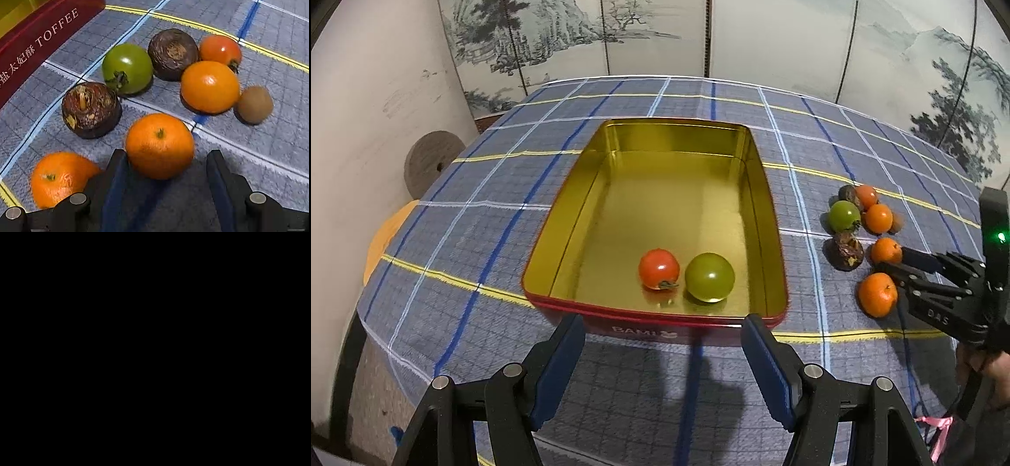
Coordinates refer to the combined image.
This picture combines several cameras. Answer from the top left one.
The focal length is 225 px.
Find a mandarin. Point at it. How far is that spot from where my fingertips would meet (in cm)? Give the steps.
Where the fingertips would meet: pixel (168, 160), depth ≈ 12.9 cm
Mandarin: pixel (159, 146), depth ≈ 11.0 cm
Forward = object depth − fingertip depth = 11.0 − 12.9 = -1.9 cm
Right of the fingertips ≈ -0.4 cm
Down from the fingertips ≈ -1.3 cm
Total distance = √(forward² + right² + down²) = √((-1.9)² + (-0.4)² + (-1.3)²) = 2.3 cm
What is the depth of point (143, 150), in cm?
11.0
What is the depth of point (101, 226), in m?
0.065
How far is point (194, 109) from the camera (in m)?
0.156
